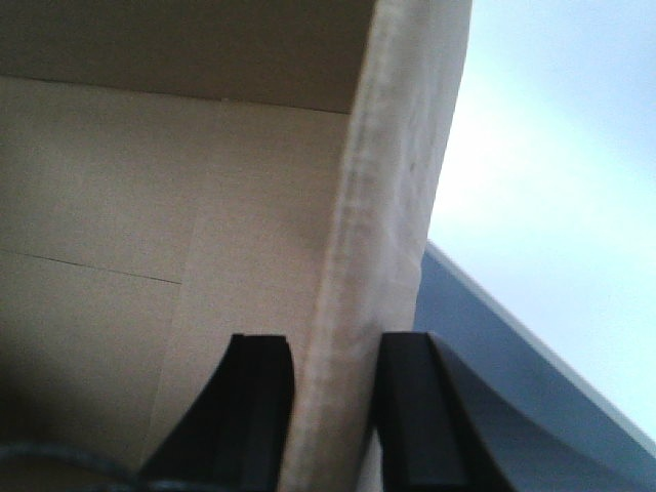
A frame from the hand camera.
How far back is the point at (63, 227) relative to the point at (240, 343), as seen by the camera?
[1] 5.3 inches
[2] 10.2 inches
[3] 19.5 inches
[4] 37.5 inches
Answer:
2
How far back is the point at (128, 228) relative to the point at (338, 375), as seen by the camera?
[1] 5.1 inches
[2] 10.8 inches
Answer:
2
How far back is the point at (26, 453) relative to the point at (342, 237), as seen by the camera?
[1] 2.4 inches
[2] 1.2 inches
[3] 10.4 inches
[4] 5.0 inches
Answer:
3
